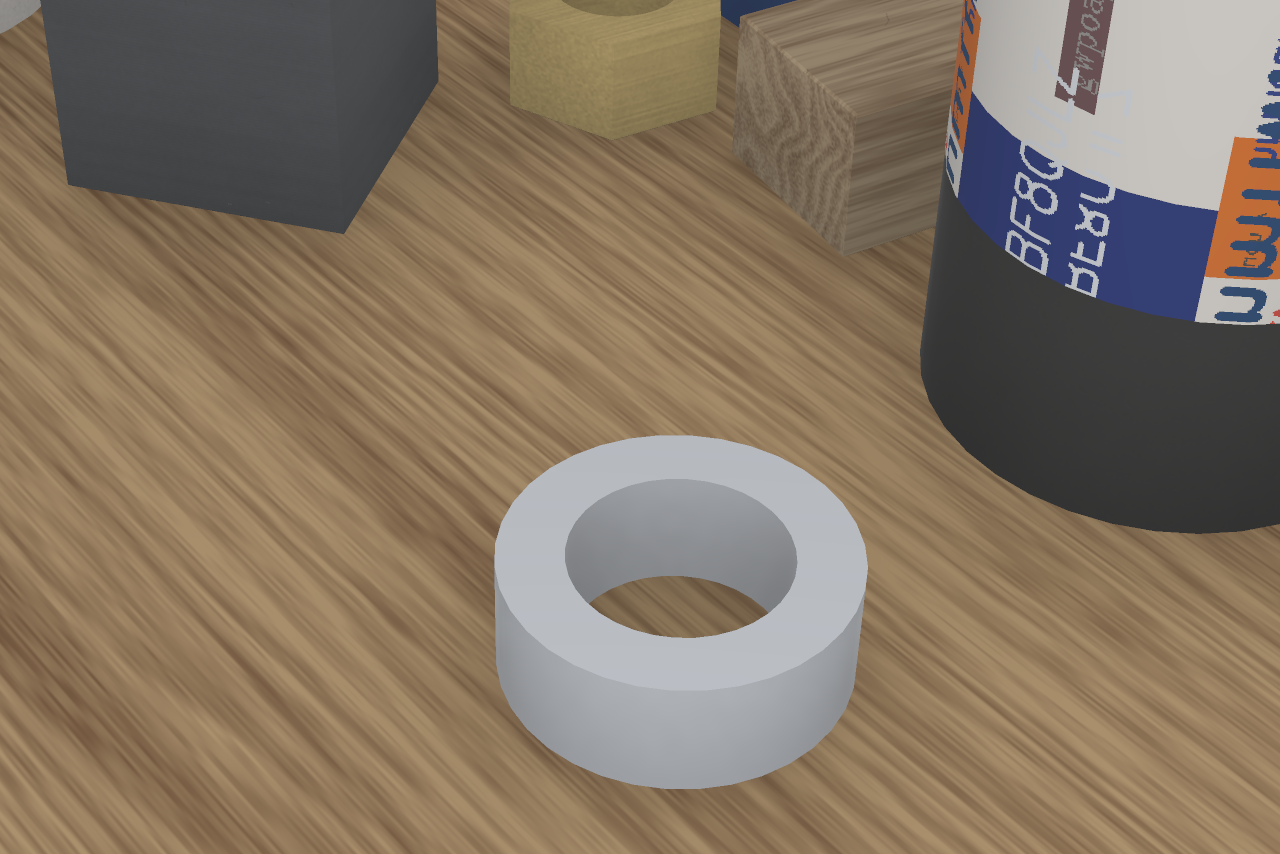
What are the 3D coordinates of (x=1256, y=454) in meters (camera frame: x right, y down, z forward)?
(0.091, 0.004, 0.361)

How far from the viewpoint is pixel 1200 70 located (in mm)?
320

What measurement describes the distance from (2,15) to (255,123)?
0.086 metres

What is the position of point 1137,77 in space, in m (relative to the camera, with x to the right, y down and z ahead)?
(0.066, -0.046, 0.324)

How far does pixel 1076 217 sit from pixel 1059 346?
0.075 ft

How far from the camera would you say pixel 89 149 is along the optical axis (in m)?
0.426

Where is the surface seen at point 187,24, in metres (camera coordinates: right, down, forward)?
(-0.075, -0.067, 0.404)

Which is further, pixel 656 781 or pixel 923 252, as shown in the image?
pixel 923 252

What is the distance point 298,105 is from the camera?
40.8 cm

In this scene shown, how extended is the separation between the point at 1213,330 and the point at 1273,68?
43 mm

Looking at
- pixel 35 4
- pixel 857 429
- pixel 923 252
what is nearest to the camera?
pixel 857 429

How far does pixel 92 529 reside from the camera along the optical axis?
1.195ft

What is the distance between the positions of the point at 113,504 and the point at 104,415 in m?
0.021

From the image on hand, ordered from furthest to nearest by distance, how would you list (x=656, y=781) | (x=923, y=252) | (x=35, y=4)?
1. (x=35, y=4)
2. (x=923, y=252)
3. (x=656, y=781)

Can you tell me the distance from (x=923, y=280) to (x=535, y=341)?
0.068 meters

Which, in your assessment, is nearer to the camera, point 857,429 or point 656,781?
point 656,781

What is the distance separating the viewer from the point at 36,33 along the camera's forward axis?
472 millimetres

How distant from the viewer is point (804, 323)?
1.337 ft

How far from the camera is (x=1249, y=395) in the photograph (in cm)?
35.3

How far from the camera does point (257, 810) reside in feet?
1.061

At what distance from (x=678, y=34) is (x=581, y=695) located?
16.0 centimetres

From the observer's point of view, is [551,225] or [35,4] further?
[35,4]

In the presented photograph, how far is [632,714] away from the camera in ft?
1.049
